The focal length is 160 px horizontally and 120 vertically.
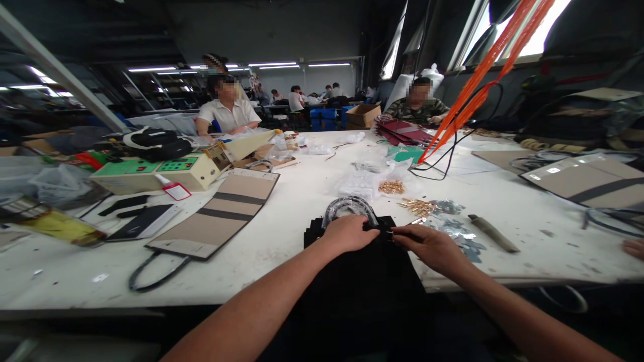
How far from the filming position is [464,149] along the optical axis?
110.2 centimetres

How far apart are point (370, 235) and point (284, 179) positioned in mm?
585

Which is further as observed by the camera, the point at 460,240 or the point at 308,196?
the point at 308,196

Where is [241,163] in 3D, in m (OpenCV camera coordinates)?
(-0.513, -0.148, 0.937)

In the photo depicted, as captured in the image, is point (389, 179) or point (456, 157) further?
point (456, 157)

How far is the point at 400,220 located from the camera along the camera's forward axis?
52.3 centimetres

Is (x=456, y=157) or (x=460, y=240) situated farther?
(x=456, y=157)

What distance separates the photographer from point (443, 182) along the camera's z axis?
725 mm

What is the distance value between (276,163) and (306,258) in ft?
2.35

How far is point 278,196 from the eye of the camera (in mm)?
672

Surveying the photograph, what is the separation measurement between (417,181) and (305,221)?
547 millimetres

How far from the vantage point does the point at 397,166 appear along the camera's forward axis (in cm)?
72.0

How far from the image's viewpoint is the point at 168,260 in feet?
1.44

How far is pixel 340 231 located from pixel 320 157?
80.2 centimetres

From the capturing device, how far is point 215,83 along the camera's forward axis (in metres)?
1.30

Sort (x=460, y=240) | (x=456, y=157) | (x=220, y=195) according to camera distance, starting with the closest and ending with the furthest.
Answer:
(x=460, y=240) → (x=220, y=195) → (x=456, y=157)

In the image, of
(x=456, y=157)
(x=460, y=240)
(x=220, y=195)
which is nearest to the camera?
(x=460, y=240)

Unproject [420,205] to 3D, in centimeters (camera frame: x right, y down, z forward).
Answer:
(33.1, 11.6, 57.1)

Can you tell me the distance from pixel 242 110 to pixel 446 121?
1.93 meters

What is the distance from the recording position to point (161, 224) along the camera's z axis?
0.53 m

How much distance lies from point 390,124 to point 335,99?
3.81 meters

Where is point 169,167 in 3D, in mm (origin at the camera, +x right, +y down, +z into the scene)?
(-681, -81, 680)

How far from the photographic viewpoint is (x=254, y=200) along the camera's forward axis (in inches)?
25.16
